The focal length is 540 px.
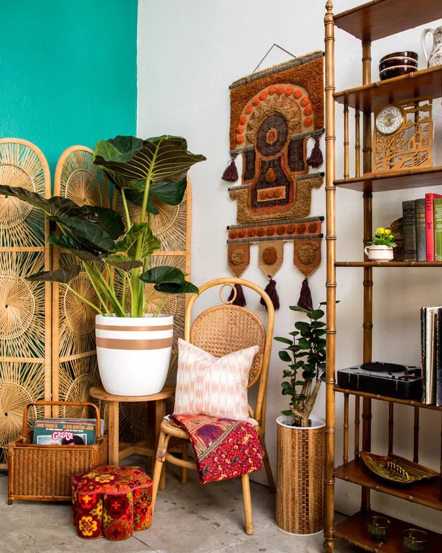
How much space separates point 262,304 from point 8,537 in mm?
1479

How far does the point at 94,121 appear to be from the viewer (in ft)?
10.7

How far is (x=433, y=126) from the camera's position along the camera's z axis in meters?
2.06

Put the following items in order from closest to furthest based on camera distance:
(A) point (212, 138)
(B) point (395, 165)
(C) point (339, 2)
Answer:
1. (B) point (395, 165)
2. (C) point (339, 2)
3. (A) point (212, 138)

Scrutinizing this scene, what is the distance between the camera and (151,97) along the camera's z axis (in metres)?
3.41

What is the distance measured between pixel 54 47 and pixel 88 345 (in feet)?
5.53

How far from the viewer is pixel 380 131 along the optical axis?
6.42ft

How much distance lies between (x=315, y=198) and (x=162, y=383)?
1149mm

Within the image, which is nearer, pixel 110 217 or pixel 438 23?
pixel 438 23

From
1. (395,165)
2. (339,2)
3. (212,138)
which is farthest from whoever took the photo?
(212,138)

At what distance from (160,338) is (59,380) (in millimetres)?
622

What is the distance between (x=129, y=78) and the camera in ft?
11.3

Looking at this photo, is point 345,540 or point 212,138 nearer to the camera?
point 345,540

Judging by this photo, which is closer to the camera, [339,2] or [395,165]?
[395,165]

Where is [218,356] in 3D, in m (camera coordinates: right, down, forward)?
(-0.01, 0.40, 2.65)

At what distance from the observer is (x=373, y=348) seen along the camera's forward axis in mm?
2276

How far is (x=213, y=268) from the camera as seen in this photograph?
3.02m

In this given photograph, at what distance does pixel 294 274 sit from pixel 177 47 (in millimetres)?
1631

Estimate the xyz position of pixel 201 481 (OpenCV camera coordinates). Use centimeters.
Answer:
(-7, 78, 204)

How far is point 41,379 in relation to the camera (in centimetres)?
272

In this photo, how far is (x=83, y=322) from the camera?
2884 mm

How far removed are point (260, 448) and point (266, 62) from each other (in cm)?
187

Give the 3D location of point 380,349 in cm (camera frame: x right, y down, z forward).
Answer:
(67, 31, 225)
